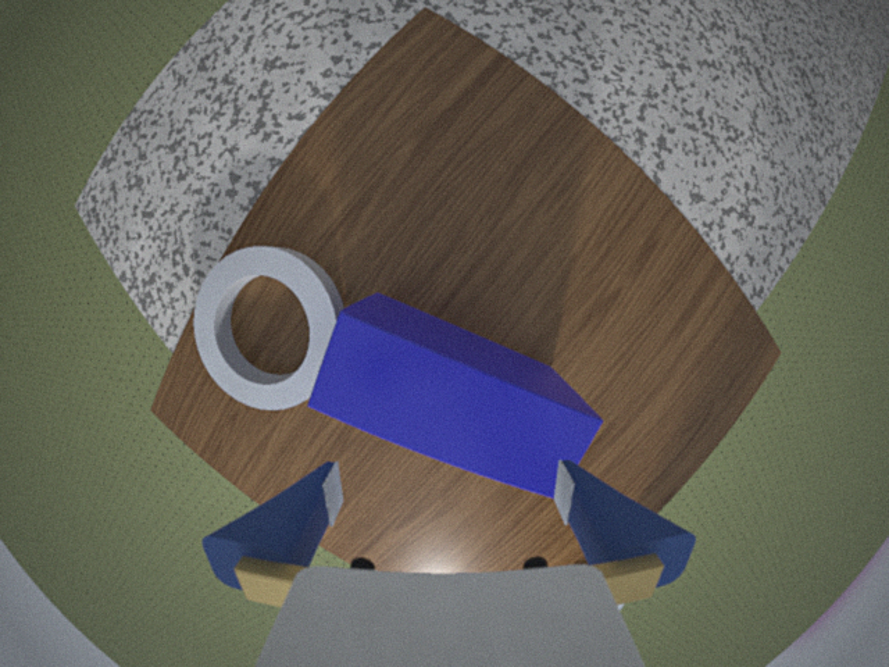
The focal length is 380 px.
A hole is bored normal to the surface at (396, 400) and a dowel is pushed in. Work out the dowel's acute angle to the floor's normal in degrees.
0
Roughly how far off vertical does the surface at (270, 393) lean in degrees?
90
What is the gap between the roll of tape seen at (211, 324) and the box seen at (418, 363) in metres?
0.008
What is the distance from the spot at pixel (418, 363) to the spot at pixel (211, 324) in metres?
0.170
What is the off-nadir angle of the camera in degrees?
11
